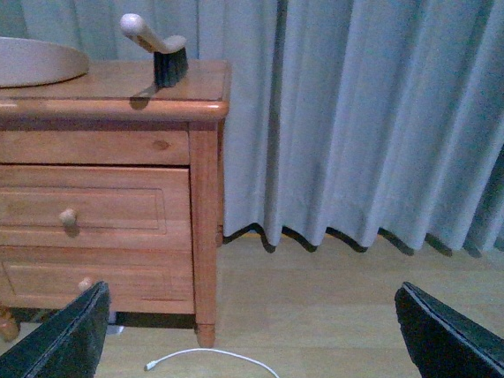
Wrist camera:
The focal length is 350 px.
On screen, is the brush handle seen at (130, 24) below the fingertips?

No

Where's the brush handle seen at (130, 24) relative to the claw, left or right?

Left

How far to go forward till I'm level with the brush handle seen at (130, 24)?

~0.423m

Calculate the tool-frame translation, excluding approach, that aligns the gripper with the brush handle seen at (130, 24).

0.125m left, 0.059m up

